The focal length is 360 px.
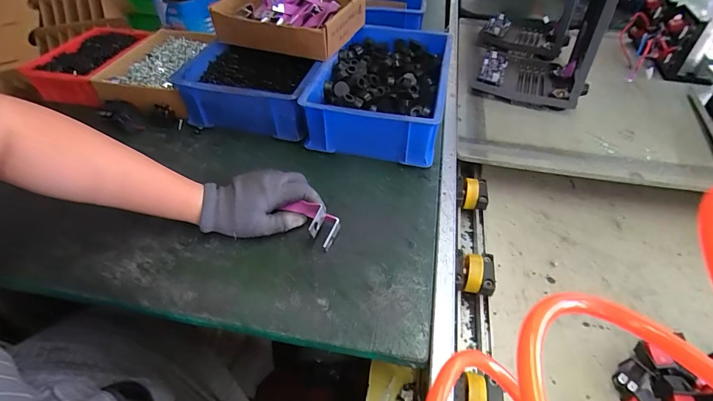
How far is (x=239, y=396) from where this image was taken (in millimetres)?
484

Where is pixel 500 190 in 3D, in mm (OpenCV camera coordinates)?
(254, -18, 620)

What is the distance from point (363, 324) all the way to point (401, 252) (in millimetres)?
101

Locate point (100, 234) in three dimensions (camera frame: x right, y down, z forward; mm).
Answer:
(-305, 40, 439)

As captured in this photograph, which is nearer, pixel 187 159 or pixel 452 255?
pixel 452 255

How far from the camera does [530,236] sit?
0.548 meters

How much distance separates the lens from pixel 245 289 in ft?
1.275

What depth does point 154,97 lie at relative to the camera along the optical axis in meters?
0.580

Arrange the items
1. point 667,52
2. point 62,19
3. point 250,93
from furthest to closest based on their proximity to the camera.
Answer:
1. point 62,19
2. point 667,52
3. point 250,93

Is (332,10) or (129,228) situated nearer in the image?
(129,228)

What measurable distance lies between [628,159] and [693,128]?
0.944 ft

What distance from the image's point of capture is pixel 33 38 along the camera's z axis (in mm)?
840

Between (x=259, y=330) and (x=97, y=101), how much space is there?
497 millimetres

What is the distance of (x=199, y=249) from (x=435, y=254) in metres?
0.279

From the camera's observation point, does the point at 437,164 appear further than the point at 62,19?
No

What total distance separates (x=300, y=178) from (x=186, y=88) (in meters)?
0.241

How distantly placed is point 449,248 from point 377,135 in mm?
184

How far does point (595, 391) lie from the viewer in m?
0.391

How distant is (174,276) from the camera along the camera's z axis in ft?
1.317

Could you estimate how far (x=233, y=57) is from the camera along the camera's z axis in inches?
25.63

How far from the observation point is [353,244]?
0.436 m

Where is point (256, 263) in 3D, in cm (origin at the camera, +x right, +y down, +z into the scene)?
(-11.4, 7.2, 41.4)

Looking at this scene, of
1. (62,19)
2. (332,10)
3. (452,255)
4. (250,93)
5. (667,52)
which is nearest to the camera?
(452,255)
